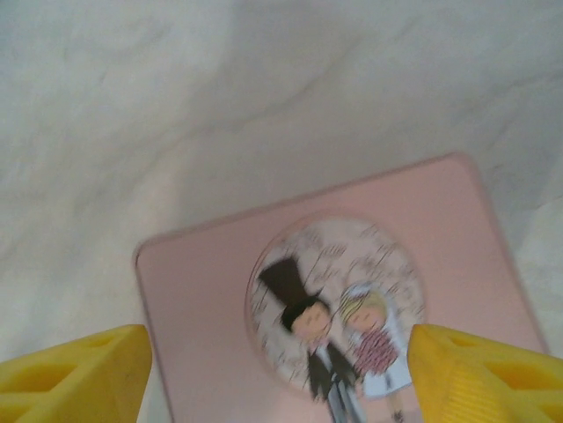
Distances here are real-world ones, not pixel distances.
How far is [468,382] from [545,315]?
33.2 cm

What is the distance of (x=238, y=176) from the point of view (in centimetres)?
32.1

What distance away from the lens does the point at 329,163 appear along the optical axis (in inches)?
12.94

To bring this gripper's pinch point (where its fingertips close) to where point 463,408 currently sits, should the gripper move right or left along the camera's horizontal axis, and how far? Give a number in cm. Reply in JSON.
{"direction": "right", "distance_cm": 3.7}

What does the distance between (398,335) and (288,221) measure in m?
0.101

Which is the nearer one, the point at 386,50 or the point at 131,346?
the point at 131,346

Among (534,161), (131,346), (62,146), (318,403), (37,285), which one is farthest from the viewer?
(534,161)

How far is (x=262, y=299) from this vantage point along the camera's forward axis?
0.220 metres

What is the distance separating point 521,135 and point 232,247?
0.317 meters

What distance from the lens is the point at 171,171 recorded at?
319 millimetres

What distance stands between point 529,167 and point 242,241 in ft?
0.994

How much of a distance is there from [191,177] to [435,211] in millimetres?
208

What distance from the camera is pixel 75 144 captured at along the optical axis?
31.8 centimetres

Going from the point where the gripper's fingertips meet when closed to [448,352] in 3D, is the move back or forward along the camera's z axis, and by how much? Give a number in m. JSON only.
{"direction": "back", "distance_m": 0.019}

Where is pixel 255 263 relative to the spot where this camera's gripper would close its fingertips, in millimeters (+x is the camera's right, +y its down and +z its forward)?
(-14, -3, 131)

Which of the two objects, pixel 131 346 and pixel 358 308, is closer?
pixel 131 346

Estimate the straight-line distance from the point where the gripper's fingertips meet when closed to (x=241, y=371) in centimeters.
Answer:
13.6

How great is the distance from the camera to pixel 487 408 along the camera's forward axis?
61 mm

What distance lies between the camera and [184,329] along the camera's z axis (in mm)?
214

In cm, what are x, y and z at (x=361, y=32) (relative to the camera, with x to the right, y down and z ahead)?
(8.8, -18.7, 35.5)

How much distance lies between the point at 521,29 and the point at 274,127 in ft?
0.950

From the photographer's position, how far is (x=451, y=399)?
73 mm

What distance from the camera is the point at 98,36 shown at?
33.8 cm

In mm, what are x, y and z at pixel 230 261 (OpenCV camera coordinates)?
(-30, 31, 223)

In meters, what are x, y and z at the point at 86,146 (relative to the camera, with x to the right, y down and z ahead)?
(-0.176, -0.061, 0.318)

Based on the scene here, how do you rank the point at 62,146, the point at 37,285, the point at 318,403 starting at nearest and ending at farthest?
the point at 318,403
the point at 37,285
the point at 62,146

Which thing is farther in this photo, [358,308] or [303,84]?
[303,84]
